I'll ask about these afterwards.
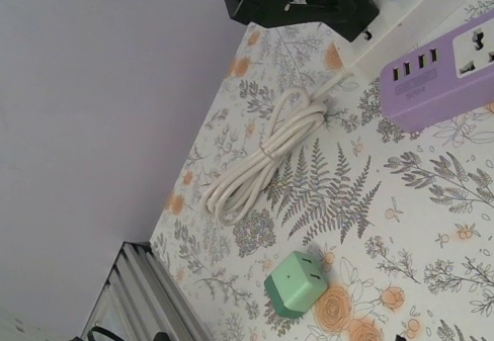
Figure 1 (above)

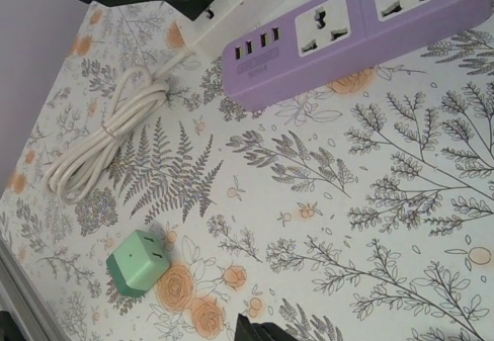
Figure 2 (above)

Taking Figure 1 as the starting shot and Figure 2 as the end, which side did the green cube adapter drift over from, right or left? right
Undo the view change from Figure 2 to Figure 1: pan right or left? right
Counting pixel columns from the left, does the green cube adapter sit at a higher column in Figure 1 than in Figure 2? yes
